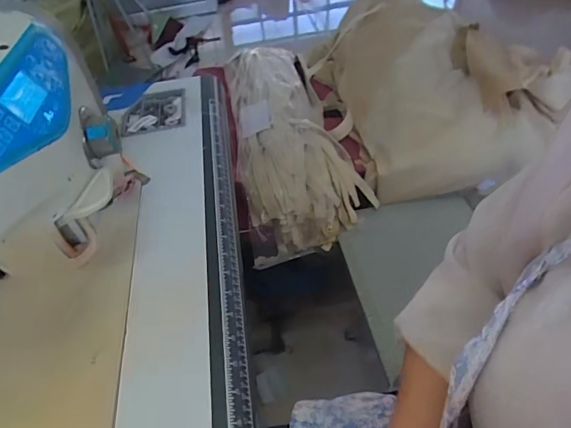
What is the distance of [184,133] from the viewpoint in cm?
64.3

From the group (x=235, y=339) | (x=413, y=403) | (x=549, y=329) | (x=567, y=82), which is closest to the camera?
(x=549, y=329)

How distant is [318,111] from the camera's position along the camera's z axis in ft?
3.284

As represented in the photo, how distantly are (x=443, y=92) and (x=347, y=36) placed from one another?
30.6cm

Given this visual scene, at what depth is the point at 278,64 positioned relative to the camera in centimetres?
108.4

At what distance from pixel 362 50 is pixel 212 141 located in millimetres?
565

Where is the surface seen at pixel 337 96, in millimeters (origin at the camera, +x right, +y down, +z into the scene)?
(124, -280, 1008)

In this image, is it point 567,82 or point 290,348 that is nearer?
point 567,82

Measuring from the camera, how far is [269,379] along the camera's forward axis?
1114 millimetres

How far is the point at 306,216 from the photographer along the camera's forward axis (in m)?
0.796

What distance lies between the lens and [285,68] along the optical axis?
1.082 metres

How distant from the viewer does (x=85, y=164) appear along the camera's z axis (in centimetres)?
43.4

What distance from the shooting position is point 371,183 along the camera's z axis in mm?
869

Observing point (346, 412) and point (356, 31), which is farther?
point (356, 31)

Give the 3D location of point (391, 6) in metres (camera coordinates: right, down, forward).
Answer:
(0.265, -0.516, 1.052)

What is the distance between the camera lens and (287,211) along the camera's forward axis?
0.784 meters

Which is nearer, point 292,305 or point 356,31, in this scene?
point 356,31

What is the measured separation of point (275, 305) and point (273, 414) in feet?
0.890

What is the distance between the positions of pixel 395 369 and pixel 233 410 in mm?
340

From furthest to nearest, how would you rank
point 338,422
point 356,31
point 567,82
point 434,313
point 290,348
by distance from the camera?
point 290,348
point 356,31
point 567,82
point 338,422
point 434,313

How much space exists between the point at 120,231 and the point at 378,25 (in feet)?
2.689

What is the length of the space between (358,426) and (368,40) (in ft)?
2.836

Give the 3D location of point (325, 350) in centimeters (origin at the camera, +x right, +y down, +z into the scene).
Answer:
(11.3, 38.3, 118.7)
